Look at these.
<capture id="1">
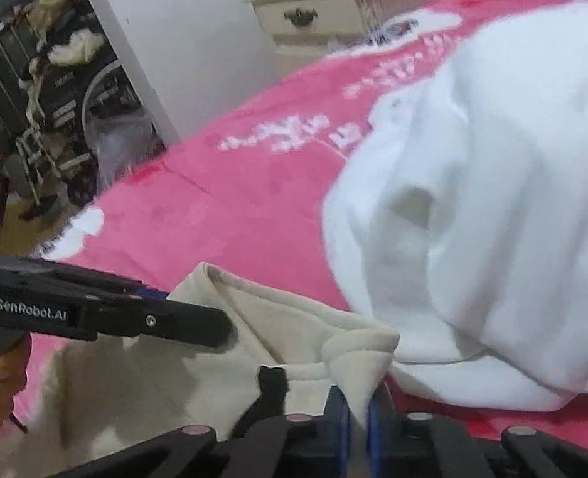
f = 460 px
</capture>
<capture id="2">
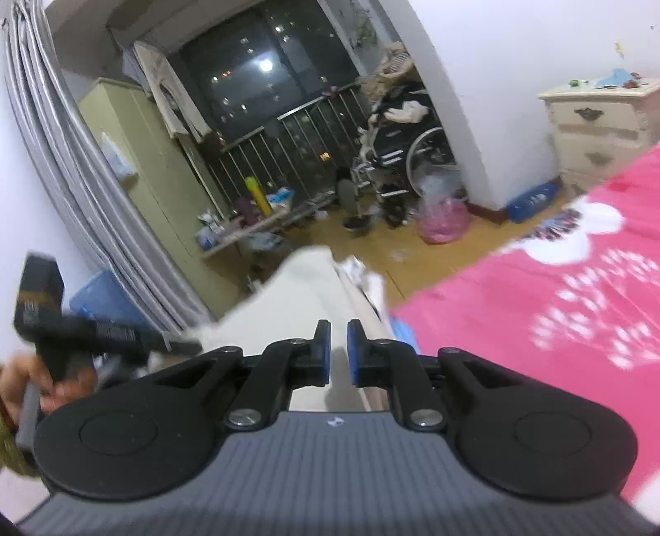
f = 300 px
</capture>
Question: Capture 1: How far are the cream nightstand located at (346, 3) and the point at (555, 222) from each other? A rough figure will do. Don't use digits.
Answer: Ninety-nine centimetres.

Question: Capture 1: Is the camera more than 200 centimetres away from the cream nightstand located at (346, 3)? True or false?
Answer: False.

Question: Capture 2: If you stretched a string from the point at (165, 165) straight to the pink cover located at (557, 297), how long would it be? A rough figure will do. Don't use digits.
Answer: Two hundred two centimetres.

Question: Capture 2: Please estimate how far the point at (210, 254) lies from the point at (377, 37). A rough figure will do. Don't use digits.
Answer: Two hundred eight centimetres.

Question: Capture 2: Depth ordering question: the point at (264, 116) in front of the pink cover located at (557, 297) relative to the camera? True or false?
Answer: False.

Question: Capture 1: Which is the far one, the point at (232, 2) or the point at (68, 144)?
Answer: The point at (68, 144).

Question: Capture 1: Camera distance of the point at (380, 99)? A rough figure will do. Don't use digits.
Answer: Fifty-one centimetres.

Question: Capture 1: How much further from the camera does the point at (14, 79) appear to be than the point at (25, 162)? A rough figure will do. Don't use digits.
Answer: Seventy-four centimetres.

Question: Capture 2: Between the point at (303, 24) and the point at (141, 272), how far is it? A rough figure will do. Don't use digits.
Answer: Two hundred ninety-one centimetres.

